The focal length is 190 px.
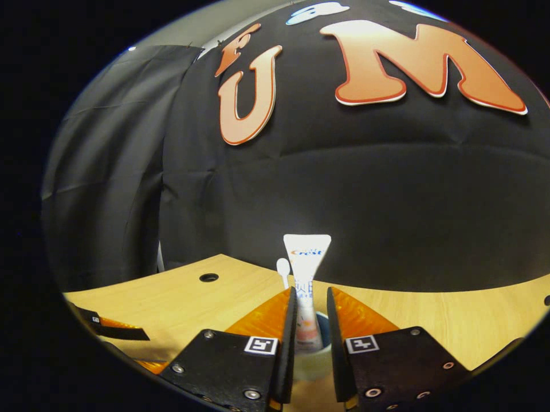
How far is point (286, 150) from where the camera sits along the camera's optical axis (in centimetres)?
33.9

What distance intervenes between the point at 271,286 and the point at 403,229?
295 millimetres

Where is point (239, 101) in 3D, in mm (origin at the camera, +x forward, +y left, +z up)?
(423, 113, 322)

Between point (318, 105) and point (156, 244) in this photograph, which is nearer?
point (318, 105)

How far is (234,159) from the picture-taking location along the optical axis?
46.0 centimetres

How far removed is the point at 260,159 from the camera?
0.390m

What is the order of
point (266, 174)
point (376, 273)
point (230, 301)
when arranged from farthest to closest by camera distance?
point (266, 174) > point (230, 301) > point (376, 273)

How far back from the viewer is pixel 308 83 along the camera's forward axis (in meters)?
0.273

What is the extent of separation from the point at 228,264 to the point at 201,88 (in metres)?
0.749

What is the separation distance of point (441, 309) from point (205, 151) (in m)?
0.760

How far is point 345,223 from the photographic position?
0.287m

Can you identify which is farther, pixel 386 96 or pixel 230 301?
pixel 230 301

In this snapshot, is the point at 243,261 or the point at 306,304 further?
the point at 243,261

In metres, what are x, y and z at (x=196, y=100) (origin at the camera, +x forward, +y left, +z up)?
(0.569, 0.339, 0.470)

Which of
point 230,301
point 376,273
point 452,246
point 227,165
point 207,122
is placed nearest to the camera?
point 452,246

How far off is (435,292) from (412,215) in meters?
0.181

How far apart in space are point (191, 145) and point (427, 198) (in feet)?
2.255

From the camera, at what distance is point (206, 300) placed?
31.6cm

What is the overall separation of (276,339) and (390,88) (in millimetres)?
338

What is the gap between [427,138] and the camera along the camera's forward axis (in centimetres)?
16.8

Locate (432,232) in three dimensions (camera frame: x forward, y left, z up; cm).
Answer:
(19.0, -22.2, -4.2)

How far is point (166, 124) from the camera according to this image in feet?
1.975

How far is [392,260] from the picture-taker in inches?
9.49
